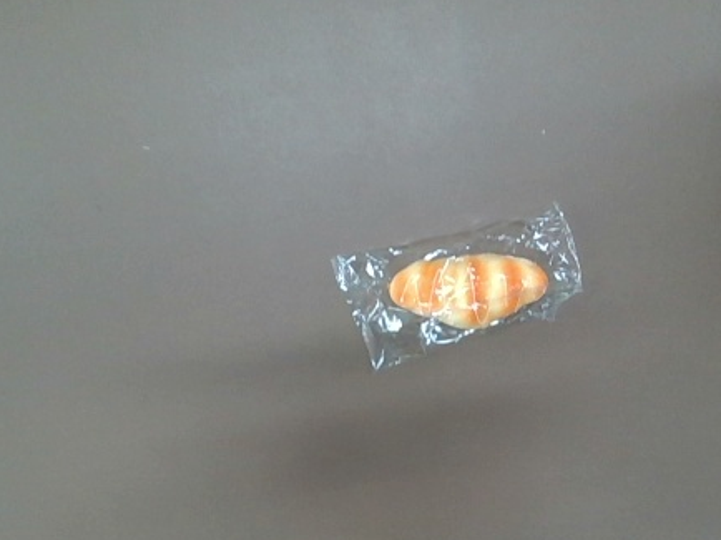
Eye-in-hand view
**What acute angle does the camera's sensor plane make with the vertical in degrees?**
Approximately 82°

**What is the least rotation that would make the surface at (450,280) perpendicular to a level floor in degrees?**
Approximately 67°

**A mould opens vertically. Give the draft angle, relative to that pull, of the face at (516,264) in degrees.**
Approximately 55°

